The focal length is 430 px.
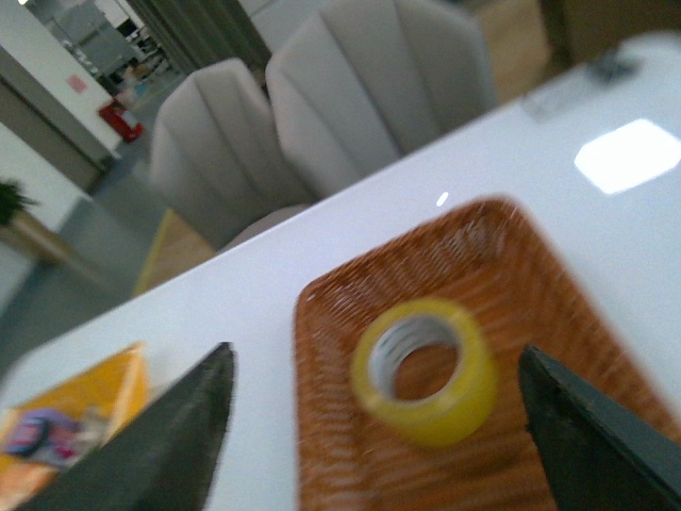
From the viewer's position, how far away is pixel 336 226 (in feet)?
2.208

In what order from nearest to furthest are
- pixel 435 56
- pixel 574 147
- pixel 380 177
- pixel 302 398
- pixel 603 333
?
1. pixel 603 333
2. pixel 302 398
3. pixel 574 147
4. pixel 380 177
5. pixel 435 56

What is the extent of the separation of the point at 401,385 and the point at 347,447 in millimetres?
76

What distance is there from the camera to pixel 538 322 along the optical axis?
0.363 m

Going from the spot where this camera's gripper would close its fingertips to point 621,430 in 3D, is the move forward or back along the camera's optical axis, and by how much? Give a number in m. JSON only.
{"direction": "back", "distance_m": 0.030}

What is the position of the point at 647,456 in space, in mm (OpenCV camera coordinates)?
(48, 30, 65)

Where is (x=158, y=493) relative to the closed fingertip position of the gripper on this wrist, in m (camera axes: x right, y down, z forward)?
(-0.036, 0.014, -0.035)

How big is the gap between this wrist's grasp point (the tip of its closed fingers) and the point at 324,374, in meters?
0.317

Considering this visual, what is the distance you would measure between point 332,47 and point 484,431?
2.733ft

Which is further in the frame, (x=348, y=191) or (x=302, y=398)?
(x=348, y=191)

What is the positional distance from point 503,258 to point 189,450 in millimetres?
389

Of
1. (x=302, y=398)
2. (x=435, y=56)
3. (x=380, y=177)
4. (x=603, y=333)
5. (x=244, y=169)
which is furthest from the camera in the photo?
(x=244, y=169)

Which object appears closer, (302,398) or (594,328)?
(594,328)

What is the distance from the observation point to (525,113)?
0.632 meters

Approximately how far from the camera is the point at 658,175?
44.0cm

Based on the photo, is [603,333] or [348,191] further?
[348,191]

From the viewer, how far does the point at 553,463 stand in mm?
85

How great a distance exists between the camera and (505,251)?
0.410 metres

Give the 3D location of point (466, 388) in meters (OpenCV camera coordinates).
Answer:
(0.092, 0.093, 0.309)

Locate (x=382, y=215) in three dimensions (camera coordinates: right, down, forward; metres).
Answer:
(0.062, -0.067, 0.632)

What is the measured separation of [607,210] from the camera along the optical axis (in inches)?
17.27

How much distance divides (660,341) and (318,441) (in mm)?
280

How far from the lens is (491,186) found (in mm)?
556

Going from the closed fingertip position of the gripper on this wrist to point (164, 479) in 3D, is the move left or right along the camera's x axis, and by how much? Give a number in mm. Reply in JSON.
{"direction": "left", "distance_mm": 36}

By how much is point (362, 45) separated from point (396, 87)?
0.372 ft

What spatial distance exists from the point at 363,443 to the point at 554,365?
322mm

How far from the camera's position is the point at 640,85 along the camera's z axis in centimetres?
55.1
